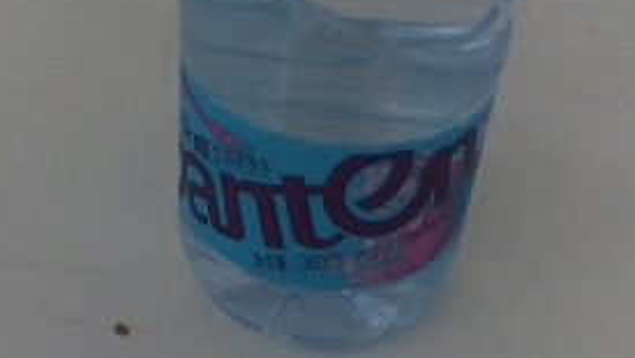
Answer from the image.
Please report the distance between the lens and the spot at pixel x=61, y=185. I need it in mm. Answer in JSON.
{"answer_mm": 262}
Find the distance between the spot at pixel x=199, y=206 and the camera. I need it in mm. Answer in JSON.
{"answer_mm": 218}
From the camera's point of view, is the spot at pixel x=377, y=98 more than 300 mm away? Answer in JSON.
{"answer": false}
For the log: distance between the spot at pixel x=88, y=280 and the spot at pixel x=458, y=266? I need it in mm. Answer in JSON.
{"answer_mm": 89}
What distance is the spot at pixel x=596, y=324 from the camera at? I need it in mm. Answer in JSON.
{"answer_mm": 246}
